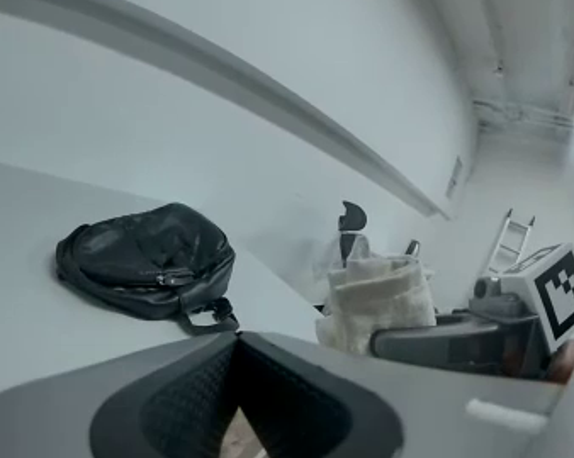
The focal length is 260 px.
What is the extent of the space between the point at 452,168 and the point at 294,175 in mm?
2706

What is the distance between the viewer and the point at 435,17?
186.6 cm

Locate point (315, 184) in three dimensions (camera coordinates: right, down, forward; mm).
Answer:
(195, -307, 1750)

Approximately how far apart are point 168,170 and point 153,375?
1190mm

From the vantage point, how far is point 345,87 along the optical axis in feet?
4.669

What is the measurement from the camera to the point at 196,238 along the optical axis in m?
0.484

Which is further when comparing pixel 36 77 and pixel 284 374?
pixel 36 77

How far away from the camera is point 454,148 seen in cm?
297.9

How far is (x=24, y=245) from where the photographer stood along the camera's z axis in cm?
35.2

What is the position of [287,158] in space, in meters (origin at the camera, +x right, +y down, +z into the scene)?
(0.011, -0.425, 1.515)

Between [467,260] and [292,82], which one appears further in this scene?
[467,260]

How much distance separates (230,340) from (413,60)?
248.3 cm

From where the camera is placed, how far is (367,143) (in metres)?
1.742

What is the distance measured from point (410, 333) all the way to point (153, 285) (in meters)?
0.367

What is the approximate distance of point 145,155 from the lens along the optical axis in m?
0.996

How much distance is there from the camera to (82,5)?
0.582 metres

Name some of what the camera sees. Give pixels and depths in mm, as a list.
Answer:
- backpack (141, 256): 438 mm

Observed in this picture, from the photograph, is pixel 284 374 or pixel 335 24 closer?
pixel 284 374
